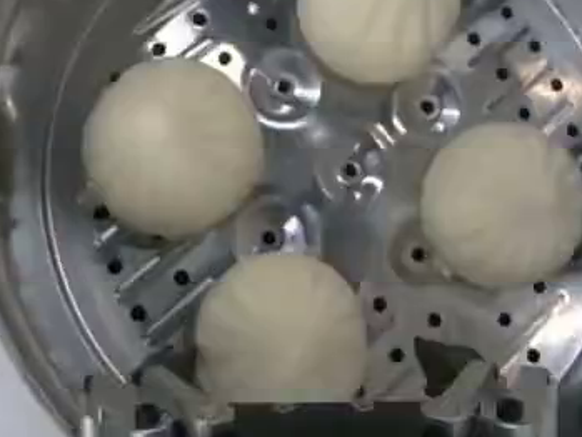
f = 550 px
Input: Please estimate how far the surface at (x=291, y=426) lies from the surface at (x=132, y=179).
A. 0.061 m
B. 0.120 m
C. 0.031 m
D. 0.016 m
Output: B
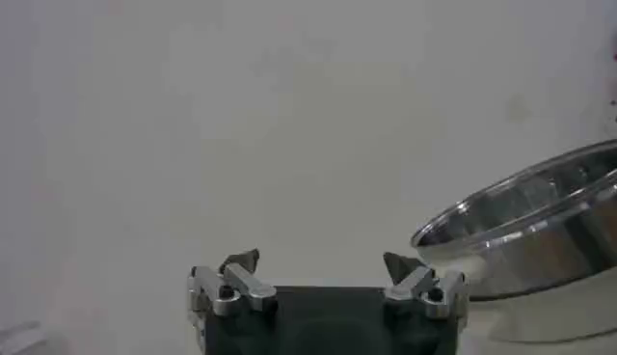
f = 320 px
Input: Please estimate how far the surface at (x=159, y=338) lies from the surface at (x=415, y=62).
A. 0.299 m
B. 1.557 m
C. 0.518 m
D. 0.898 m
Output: D
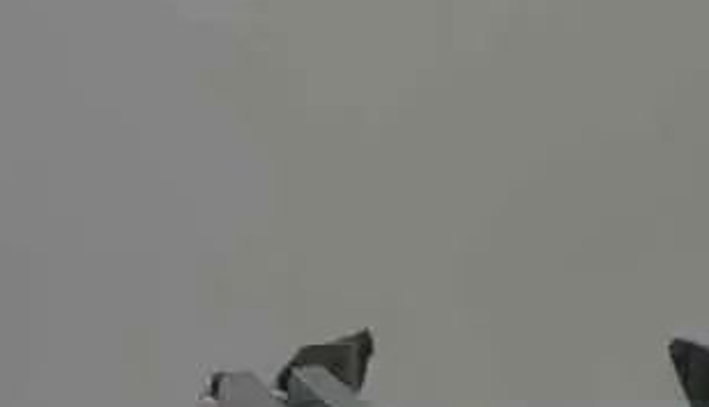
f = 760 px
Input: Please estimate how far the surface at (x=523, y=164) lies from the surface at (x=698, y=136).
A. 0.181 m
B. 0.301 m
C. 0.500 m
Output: A
